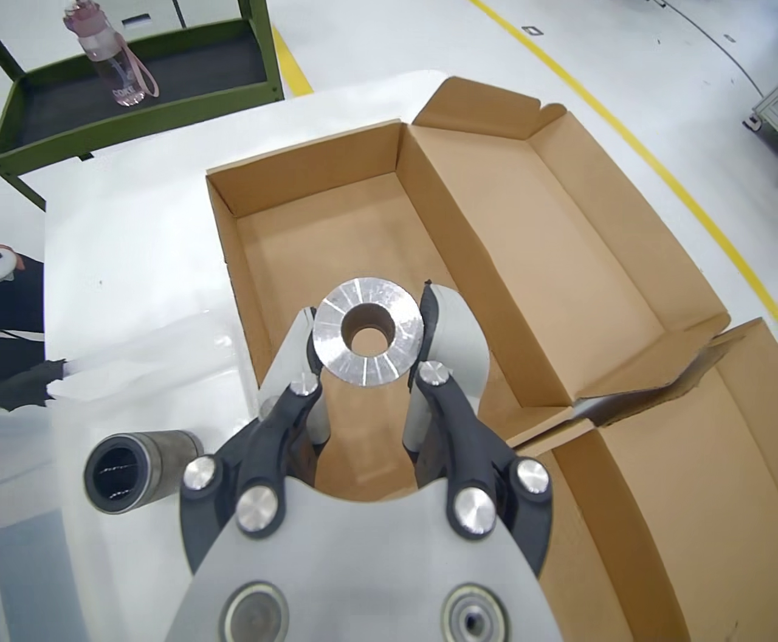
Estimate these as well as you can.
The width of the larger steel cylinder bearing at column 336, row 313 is 4.1 centimeters.
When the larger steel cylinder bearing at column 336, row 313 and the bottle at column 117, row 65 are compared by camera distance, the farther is the bottle.
